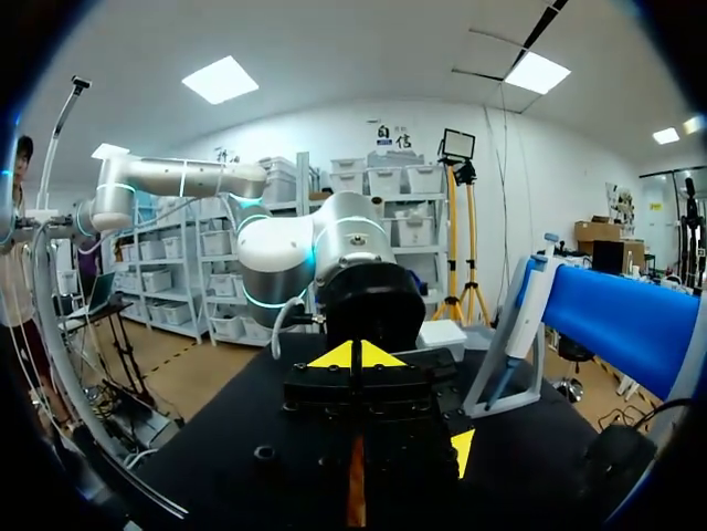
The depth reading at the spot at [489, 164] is two hundred fifteen centimetres.
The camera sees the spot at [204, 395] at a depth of one hundred twenty-two centimetres.
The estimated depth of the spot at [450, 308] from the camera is one hundred seventy-two centimetres.
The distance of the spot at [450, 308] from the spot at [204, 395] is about two hundred three centimetres.
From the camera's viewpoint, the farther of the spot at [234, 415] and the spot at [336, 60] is the spot at [336, 60].
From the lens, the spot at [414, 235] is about one hundred seventy-eight centimetres away.
